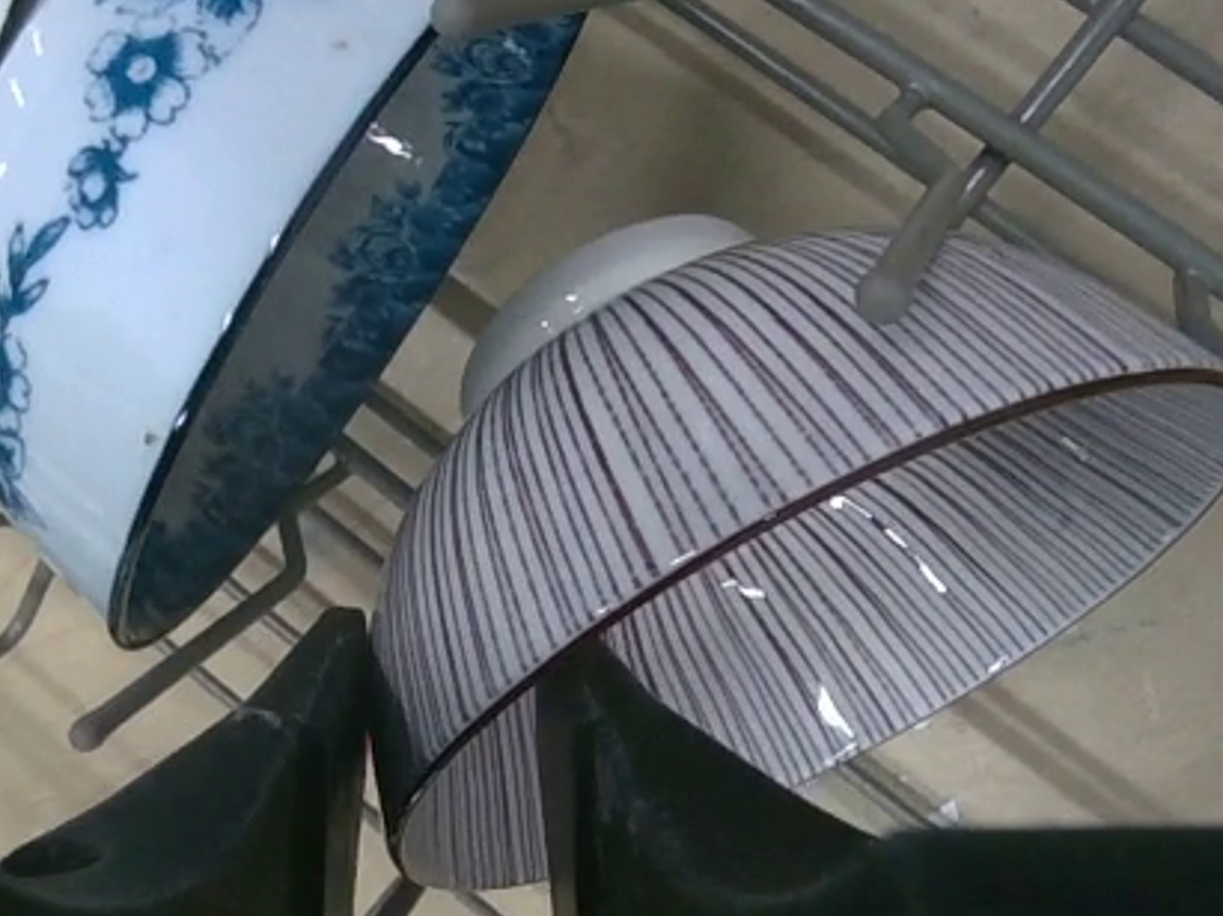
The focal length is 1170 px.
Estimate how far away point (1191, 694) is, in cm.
20.9
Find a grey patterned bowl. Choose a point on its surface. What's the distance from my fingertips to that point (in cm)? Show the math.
Where the fingertips would meet: at (451, 624), depth ~ 15.0 cm
Grey patterned bowl: at (614, 471), depth ~ 10.8 cm
Ahead = object depth - fingertip depth = 10.8 - 15.0 = -4.2 cm
Right of the fingertips ~ 1.5 cm
Down from the fingertips ~ -1.8 cm
Straight-line distance = sqrt(ahead**2 + right**2 + down**2) = sqrt((-4.2)**2 + 1.5**2 + (-1.8)**2) = 4.8 cm
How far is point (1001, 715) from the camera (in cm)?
22.4
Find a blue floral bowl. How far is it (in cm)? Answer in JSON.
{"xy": [233, 165], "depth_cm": 10.3}
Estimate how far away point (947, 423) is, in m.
0.095
